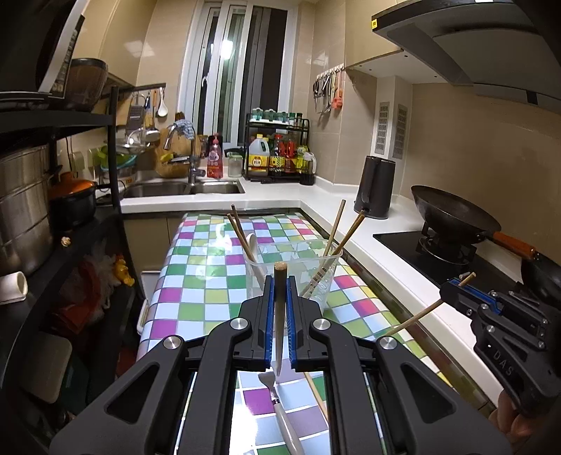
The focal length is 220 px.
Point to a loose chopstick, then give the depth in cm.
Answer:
(317, 396), 23.3 cm

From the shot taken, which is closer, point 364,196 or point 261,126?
point 364,196

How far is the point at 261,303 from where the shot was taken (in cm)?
9.2

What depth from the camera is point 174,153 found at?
1.029 meters

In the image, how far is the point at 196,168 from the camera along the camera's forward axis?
46.27 inches

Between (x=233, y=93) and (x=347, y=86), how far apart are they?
2.563 feet

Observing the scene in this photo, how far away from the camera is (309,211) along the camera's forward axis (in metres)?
0.862

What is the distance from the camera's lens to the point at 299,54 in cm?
115.5

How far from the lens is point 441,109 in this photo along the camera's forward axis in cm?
70.2

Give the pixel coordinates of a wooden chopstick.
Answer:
(279, 315)

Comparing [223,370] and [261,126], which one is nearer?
[223,370]

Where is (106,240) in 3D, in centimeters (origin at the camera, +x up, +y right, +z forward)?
(-6.0, -78.9, 73.8)

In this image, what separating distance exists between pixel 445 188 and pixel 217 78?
151.7 centimetres

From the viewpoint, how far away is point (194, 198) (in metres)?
0.864

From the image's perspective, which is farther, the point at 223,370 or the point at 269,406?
the point at 269,406

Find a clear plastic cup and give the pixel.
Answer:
(299,267)

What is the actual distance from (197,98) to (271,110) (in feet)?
1.793

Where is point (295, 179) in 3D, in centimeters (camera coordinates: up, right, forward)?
(30.7, 9.2, 133.5)

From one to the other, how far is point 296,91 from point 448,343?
1.542 meters

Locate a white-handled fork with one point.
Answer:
[284,417]

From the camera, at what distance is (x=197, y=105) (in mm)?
1225
